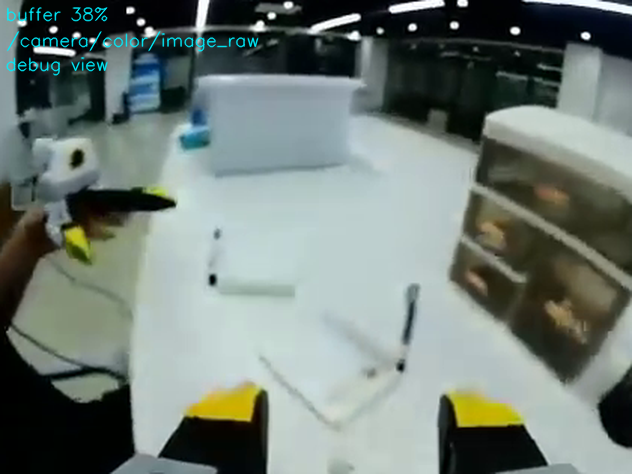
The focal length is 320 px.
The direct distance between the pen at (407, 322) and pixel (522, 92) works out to 5803 millimetres.
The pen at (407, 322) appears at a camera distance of 340 millimetres.
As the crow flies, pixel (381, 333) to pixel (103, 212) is 377 millimetres.
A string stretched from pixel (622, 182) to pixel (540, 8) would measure 5033 millimetres.
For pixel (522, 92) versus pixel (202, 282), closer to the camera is pixel (202, 282).
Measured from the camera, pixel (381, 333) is 328 millimetres away.
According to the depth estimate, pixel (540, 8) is 2772 millimetres from the camera.
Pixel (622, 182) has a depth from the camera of 168 millimetres.
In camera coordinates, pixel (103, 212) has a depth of 349 millimetres.
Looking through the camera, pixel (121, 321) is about 1587 millimetres away.
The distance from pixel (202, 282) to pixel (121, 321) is 1625 millimetres.
